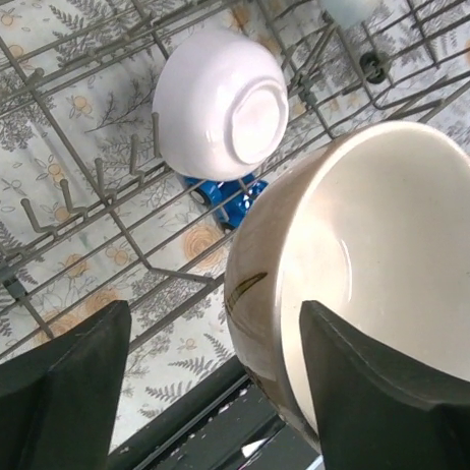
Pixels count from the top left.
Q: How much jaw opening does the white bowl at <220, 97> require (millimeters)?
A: Best guess: 98 mm.
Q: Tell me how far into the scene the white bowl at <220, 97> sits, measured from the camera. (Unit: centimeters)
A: About 28.0 cm.
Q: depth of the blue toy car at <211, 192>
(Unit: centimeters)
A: Approximately 38.2 cm.
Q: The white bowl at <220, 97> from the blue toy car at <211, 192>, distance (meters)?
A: About 0.114 m.
